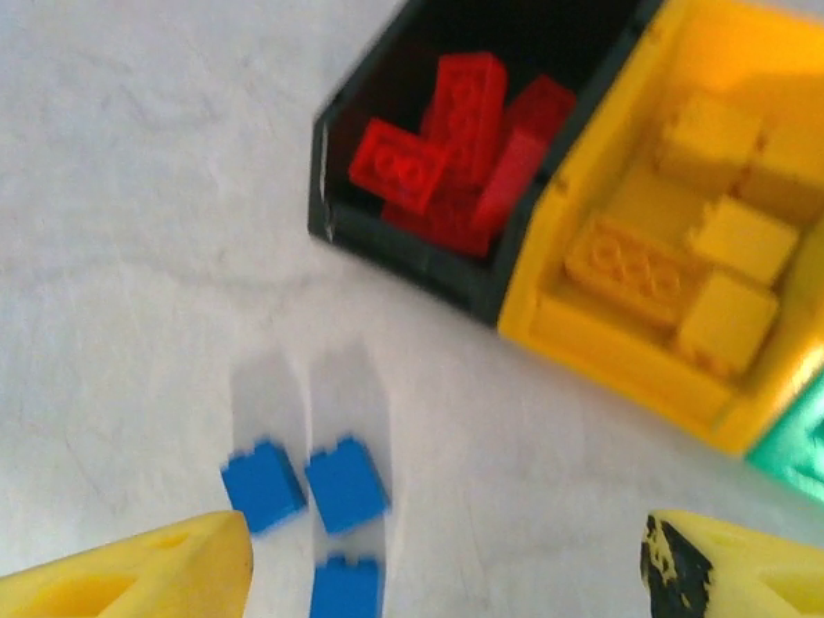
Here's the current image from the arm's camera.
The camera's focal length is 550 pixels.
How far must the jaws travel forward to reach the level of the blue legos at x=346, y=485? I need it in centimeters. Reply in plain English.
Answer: The blue legos at x=346, y=485 lies ahead of the gripper tips, along the gripper axis, by 14.1 cm.
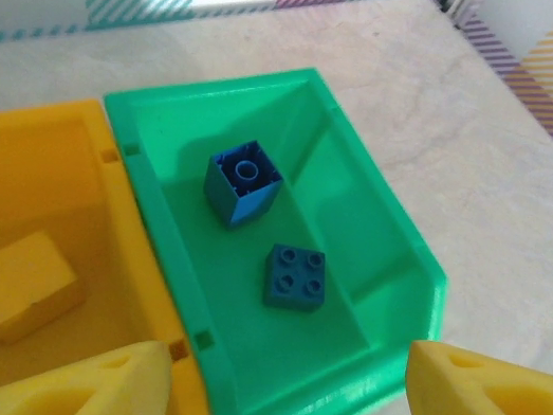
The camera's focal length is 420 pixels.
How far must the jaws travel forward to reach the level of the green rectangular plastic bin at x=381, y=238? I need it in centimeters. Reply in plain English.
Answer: The green rectangular plastic bin at x=381, y=238 lies ahead of the gripper tips, along the gripper axis, by 12.0 cm.
